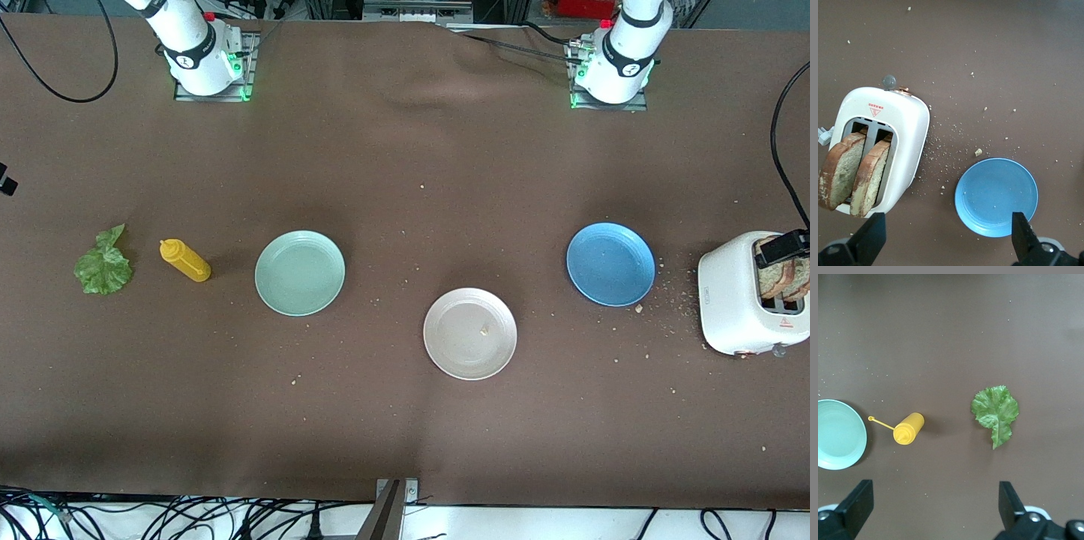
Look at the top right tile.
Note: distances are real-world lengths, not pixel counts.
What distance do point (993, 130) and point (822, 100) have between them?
404 mm

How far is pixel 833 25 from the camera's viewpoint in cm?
49.1

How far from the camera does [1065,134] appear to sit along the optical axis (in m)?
0.499

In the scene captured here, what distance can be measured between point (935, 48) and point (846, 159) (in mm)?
309

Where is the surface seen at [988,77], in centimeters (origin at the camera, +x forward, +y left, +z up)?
(49.2, -8.5, 12.7)

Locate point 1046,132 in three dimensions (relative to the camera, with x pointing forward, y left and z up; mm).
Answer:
(501, -228, 1)

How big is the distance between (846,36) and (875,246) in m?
0.495

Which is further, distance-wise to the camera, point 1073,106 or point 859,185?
point 1073,106

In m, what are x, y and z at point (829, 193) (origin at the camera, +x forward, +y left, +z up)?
(0.295, 0.163, -0.081)

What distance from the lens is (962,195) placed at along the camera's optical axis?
519 millimetres

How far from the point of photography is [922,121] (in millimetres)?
418

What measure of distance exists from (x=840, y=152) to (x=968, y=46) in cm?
34.7

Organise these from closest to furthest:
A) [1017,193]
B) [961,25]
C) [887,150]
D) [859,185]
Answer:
[859,185] < [887,150] < [961,25] < [1017,193]

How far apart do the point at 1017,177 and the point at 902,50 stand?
0.400 meters

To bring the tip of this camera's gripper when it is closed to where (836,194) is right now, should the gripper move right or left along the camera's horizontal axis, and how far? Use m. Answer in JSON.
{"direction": "left", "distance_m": 0.164}

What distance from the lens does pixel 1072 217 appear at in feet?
1.714

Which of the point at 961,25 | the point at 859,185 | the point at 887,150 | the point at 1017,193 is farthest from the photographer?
the point at 1017,193

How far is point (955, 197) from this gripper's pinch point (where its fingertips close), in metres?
0.350

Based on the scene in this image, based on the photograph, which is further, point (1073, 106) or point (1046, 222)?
point (1046, 222)

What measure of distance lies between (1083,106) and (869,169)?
480mm

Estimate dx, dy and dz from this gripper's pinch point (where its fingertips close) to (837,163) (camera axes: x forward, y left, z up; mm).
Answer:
(129, 150, 24)

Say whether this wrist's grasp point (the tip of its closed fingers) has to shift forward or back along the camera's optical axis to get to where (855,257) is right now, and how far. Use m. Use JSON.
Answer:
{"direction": "back", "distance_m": 0.055}

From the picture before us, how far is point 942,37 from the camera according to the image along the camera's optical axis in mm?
485

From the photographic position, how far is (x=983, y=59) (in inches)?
19.19

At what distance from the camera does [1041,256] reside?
94mm

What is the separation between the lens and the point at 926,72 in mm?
496
